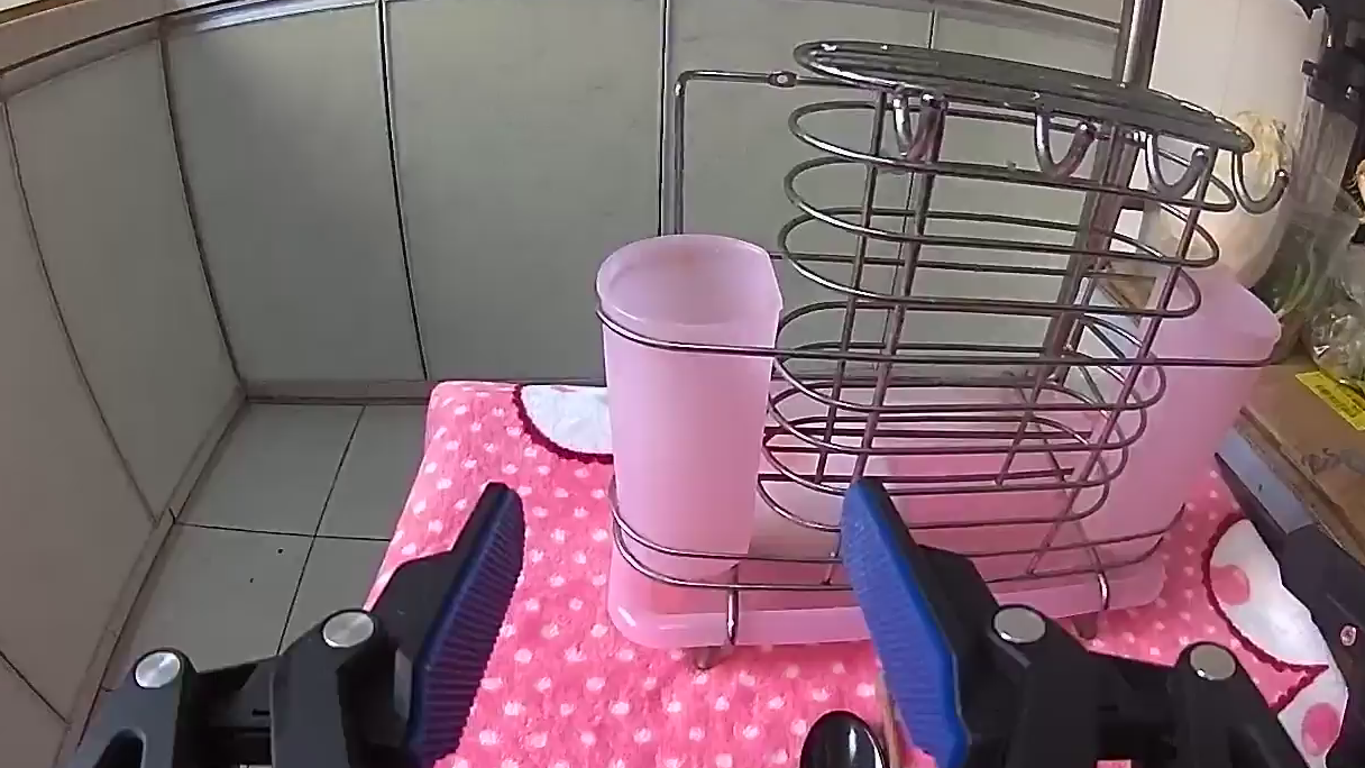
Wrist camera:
The tall pink utensil holder at (690, 412) has a width of 5 cm.
